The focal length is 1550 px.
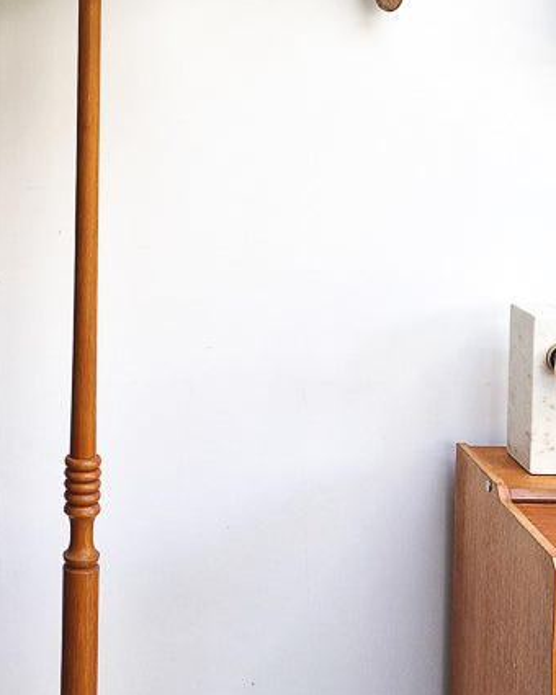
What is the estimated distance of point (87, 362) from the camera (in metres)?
1.99

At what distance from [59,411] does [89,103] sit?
24.1 inches

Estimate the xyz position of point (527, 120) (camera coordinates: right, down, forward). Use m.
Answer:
(0.39, -0.35, 2.44)

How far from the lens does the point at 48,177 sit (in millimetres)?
2349

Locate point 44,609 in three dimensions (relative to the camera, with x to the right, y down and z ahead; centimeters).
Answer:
(-37, 41, 244)

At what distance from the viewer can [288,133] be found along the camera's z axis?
239 centimetres

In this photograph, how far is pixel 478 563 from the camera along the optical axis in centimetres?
235

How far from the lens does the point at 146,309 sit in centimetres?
240

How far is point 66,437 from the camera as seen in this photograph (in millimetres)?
2402

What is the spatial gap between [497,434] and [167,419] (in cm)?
53

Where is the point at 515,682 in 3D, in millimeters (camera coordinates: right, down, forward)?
(322, 456, 2163)

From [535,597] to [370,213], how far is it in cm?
68

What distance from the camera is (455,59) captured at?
7.89 ft

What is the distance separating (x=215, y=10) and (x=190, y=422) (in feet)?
2.10

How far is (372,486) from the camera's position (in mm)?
2497

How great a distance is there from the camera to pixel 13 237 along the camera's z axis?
2.35 meters

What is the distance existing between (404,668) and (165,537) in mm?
443

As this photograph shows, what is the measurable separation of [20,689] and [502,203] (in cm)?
108
